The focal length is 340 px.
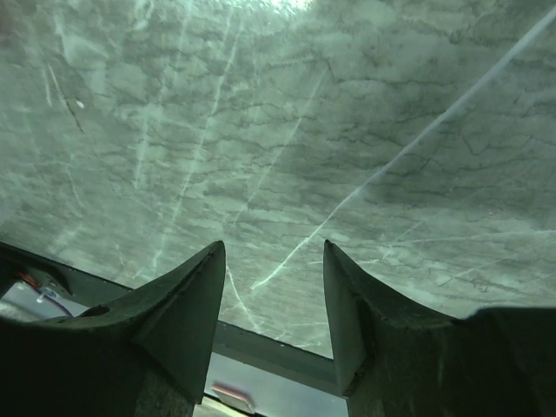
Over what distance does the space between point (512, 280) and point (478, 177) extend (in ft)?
0.24

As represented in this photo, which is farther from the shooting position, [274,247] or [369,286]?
[274,247]

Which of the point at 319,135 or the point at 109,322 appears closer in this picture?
the point at 109,322

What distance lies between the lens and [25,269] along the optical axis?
16.94 inches

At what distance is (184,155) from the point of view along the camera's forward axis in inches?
6.99

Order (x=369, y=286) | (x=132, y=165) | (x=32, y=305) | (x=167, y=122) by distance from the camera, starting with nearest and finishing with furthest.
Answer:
1. (x=369, y=286)
2. (x=167, y=122)
3. (x=132, y=165)
4. (x=32, y=305)

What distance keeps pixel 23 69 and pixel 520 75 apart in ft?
0.70

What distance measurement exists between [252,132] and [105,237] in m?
0.21

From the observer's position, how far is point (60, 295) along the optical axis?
48.9 cm

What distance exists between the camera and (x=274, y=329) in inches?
13.06

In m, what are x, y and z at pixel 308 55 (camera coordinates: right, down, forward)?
(0.008, -0.052, 0.116)

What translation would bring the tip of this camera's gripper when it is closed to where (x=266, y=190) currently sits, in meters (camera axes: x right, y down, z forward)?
(-0.004, -0.027, 0.029)

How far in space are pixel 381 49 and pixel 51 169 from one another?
0.23m

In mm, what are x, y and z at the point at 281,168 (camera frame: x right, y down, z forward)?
(-2, -18, 162)

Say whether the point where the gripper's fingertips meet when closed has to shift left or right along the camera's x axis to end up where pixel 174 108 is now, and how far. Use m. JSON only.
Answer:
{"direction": "left", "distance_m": 0.045}

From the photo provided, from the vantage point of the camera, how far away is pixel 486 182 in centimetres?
13.1

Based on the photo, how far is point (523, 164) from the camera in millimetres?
121

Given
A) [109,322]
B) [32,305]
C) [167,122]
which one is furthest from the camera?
[32,305]

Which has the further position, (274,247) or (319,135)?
(274,247)

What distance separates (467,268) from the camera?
172mm

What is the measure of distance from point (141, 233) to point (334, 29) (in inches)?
8.51

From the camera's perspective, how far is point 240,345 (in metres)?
0.40

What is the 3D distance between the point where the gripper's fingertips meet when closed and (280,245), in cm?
6.4

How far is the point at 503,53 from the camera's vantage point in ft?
0.32

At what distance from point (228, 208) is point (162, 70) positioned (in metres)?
0.09

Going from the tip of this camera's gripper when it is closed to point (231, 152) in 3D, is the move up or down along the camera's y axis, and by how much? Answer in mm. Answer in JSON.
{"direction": "up", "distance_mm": 45}

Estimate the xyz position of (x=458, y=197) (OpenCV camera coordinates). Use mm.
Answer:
(72, -4, 141)
